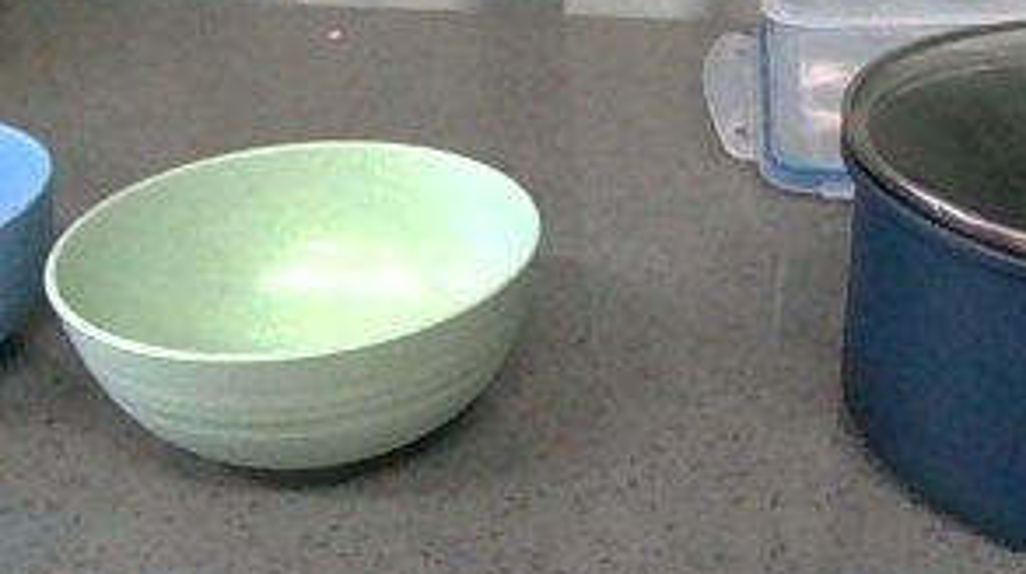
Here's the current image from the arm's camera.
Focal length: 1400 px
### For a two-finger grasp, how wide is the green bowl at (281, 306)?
About 12.2 cm across.

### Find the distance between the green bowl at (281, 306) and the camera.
Approximately 44.0 cm.

